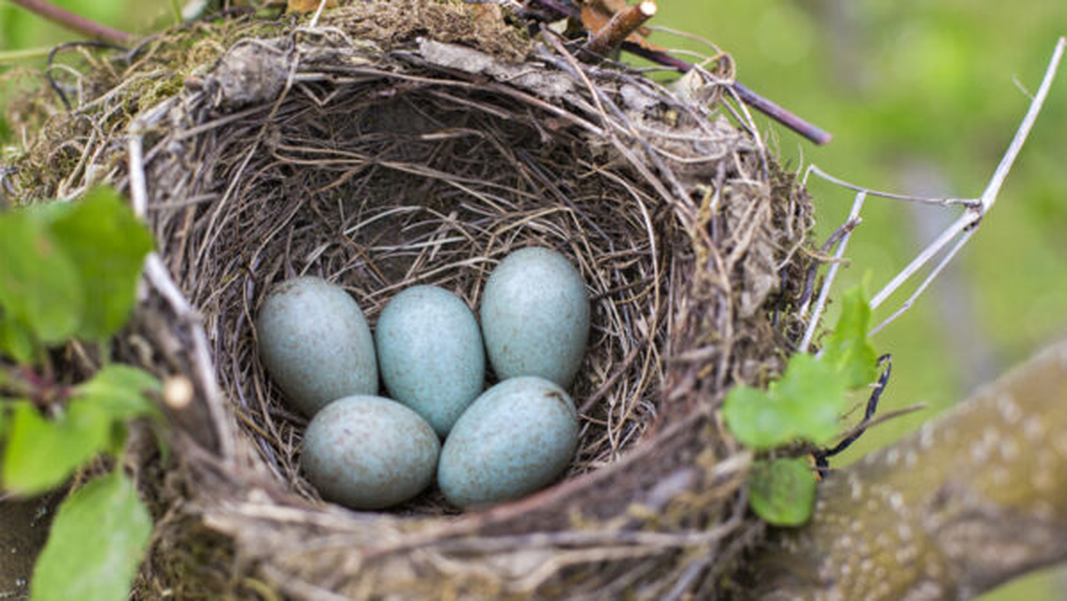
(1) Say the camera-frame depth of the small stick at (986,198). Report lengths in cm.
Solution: The depth is 23.6 cm.
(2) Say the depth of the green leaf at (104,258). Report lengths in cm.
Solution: The depth is 18.3 cm.
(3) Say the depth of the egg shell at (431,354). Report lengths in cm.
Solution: The depth is 26.7 cm.
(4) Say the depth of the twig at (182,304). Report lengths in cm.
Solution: The depth is 20.2 cm.
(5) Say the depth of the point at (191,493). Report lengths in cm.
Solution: The depth is 19.8 cm.
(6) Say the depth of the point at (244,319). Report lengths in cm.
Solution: The depth is 26.1 cm.
